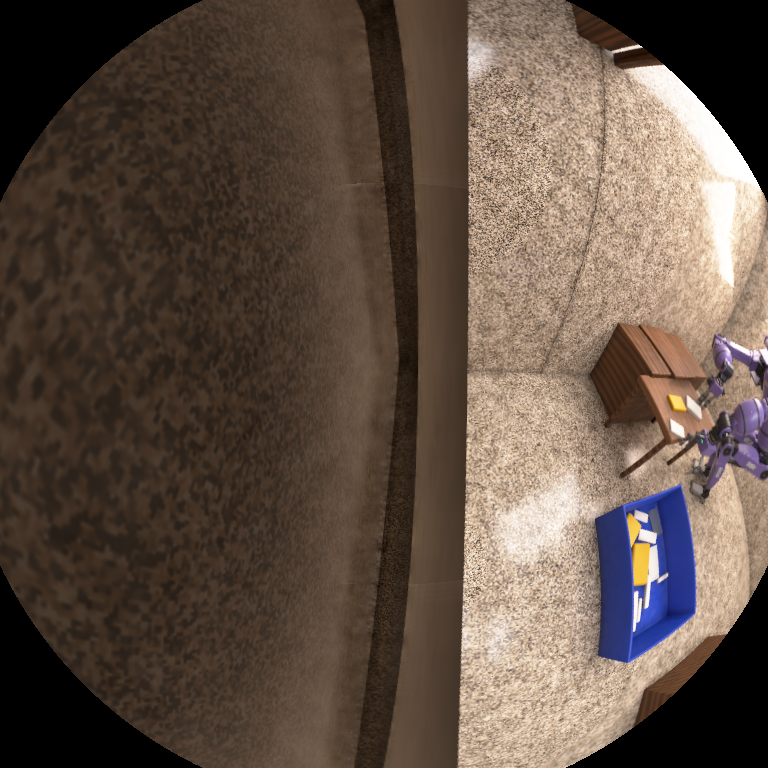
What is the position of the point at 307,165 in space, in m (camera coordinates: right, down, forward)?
(-0.087, -0.248, 0.207)

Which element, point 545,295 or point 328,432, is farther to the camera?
point 545,295

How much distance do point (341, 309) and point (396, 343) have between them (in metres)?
1.03

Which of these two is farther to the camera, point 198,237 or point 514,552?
point 514,552

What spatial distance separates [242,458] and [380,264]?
2.495ft

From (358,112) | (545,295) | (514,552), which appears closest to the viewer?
(358,112)

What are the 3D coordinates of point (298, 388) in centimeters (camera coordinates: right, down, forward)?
(-8.5, 0.4, 24.5)

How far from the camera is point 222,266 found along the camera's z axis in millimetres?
125

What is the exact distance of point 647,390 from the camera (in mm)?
741

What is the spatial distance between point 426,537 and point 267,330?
0.604ft

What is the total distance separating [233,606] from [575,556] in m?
1.27

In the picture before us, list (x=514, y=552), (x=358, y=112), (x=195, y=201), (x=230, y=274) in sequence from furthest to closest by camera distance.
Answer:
1. (x=514, y=552)
2. (x=358, y=112)
3. (x=230, y=274)
4. (x=195, y=201)

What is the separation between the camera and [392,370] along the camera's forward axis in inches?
46.82

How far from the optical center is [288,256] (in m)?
0.21

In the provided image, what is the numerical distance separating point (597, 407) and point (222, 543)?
1.77 meters

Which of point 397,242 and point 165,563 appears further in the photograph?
point 397,242

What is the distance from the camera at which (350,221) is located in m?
0.40

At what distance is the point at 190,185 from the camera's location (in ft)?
0.26

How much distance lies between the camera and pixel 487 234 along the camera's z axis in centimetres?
85.3

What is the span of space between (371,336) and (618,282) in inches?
51.38

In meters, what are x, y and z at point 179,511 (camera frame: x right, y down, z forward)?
(-0.106, 0.066, 0.091)

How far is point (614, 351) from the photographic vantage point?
1067 millimetres

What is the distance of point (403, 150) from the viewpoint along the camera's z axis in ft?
2.10
